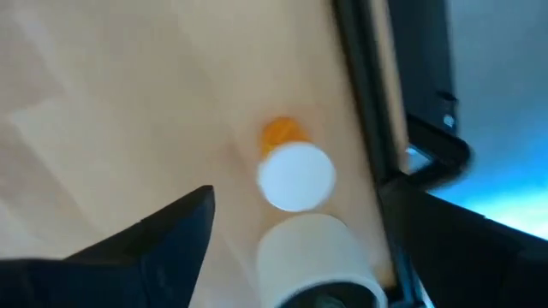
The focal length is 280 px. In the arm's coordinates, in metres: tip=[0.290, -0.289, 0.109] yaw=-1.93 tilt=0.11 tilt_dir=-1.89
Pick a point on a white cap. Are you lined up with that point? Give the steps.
White cap: pixel (295, 174)
Where the gripper would land: (282, 152)
Error right in the picture ≈ 0.009 m
Error up in the picture ≈ -0.015 m
Picture right, in the arm's axes = (cos(yaw), sin(yaw)) = (cos(-1.93), sin(-1.93)) = (-0.352, -0.936)
Picture up, in the arm's axes = (-sin(yaw), cos(yaw)) = (0.936, -0.352)
Move = error right × picture right + error up × picture up = 0.009 × (-0.352, -0.936) + (-0.015) × (0.936, -0.352) = (-0.017, -0.003) m
Target = tip + move = (0.290, -0.289) + (-0.017, -0.003) = (0.273, -0.292) m
Distance to move = √((-0.017)² + (-0.003)²) = 0.017 m
Lined up (within 0.02 m)? 0.017 < 0.02, so yes
